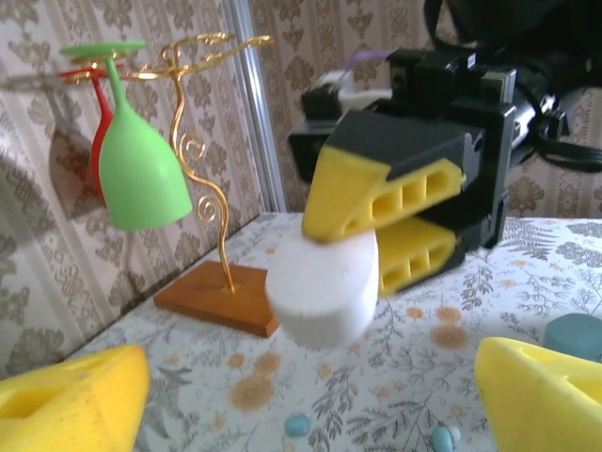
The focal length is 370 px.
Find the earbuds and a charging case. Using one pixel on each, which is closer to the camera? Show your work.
Earbuds: pixel (297, 425), depth ≈ 31.6 cm
Charging case: pixel (320, 292), depth ≈ 12.4 cm
Comparison: 12.4 < 31.6
Closer to the camera: charging case
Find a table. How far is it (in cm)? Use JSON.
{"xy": [527, 282], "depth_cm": 46.7}
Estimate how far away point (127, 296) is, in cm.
56.9
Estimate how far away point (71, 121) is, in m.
0.485
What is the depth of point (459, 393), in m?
0.334
